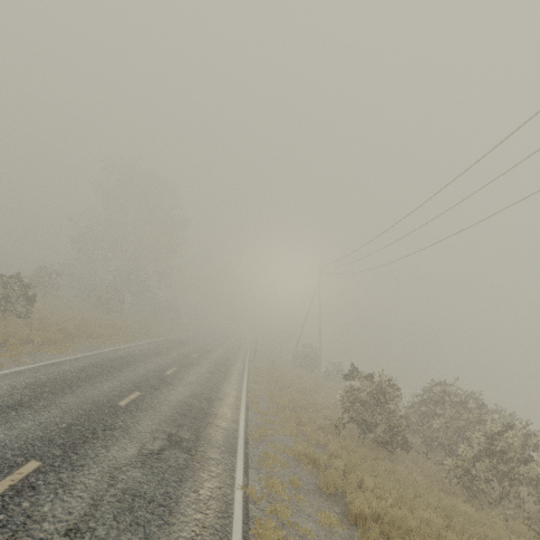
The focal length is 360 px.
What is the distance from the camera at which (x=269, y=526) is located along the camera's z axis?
21.1 ft

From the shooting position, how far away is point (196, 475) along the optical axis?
7429mm

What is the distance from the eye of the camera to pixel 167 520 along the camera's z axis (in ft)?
18.5

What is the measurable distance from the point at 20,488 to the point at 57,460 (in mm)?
1057

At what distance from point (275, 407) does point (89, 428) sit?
33.9 feet

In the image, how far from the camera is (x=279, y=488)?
818 cm

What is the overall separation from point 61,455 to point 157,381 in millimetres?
7724

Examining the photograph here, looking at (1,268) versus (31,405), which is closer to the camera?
(31,405)

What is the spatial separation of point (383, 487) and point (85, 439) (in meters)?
8.18

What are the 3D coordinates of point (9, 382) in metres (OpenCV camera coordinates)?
(-7.08, 3.08, 9.64)

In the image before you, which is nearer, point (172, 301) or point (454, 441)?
point (454, 441)

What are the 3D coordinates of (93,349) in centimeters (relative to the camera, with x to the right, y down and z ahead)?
(-888, 407, 1785)

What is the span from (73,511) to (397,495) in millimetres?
8711

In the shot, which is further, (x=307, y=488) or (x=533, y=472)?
(x=533, y=472)

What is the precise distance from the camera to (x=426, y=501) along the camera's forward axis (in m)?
10.2

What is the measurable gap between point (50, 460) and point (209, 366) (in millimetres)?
15324

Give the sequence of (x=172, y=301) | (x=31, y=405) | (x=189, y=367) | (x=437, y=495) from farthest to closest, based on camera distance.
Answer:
1. (x=172, y=301)
2. (x=189, y=367)
3. (x=437, y=495)
4. (x=31, y=405)

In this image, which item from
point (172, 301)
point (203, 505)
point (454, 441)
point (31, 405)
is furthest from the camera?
point (172, 301)

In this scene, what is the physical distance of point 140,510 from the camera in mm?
5657

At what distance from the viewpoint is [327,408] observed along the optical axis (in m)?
19.0

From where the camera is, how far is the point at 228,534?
5822mm
